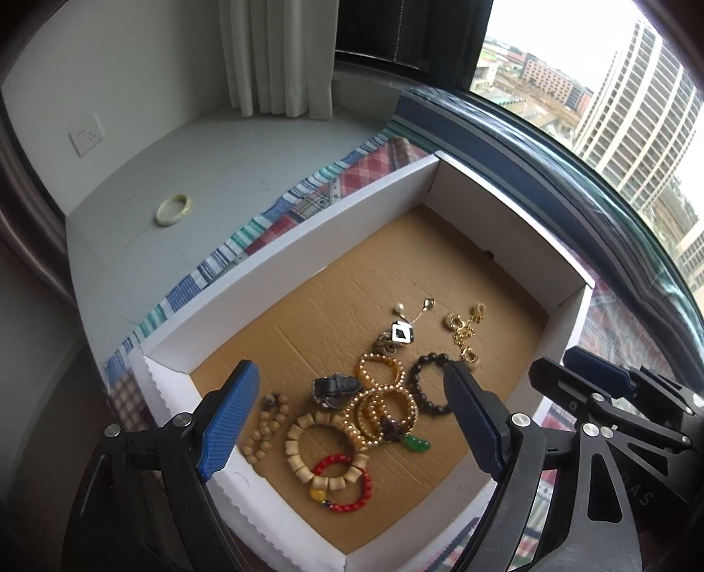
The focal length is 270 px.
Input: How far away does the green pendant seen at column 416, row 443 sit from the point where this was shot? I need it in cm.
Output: 25.6 cm, roughly.
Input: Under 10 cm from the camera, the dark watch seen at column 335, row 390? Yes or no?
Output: No.
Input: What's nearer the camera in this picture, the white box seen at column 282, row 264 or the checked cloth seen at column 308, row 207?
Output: The white box is nearer.
